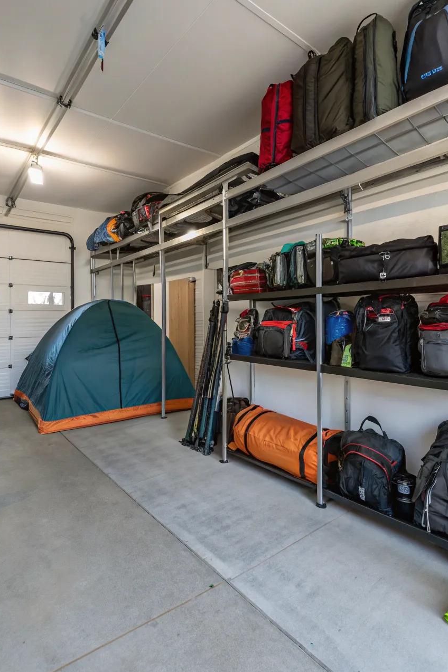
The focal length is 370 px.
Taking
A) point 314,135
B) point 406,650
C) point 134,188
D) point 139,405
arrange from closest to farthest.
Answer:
point 406,650 → point 314,135 → point 139,405 → point 134,188

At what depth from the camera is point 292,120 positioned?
93.2 inches

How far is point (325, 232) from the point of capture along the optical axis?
2.97 metres

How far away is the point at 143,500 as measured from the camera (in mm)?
2458

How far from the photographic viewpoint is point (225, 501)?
7.91 ft

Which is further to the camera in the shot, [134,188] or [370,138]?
[134,188]

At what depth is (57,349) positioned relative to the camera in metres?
4.24

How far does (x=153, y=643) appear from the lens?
54.6 inches

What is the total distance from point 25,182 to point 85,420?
130 inches

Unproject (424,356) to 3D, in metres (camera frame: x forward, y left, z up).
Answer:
(1.79, -1.00, -0.10)

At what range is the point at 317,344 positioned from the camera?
229 cm

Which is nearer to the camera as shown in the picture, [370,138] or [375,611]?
[375,611]

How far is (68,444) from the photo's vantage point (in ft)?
11.8

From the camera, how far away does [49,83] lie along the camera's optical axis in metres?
2.90

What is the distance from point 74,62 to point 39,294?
4.09m

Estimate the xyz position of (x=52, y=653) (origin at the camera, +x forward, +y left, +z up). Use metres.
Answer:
(1.37, 0.60, -1.12)

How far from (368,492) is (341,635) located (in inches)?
29.8

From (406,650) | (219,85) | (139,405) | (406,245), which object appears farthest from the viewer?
(139,405)

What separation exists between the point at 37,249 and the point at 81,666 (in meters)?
5.86

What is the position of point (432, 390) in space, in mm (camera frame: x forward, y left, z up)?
(2292, -1328, -342)

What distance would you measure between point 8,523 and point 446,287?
2822mm

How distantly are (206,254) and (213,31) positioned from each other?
2539 millimetres
